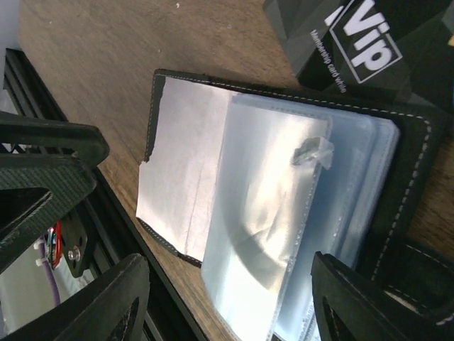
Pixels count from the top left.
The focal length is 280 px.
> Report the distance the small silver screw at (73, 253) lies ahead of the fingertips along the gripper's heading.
about 5.3 inches
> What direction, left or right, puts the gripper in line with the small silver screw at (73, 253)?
left
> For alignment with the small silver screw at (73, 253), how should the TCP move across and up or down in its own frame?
6.0 inches to the left, 4.6 inches down
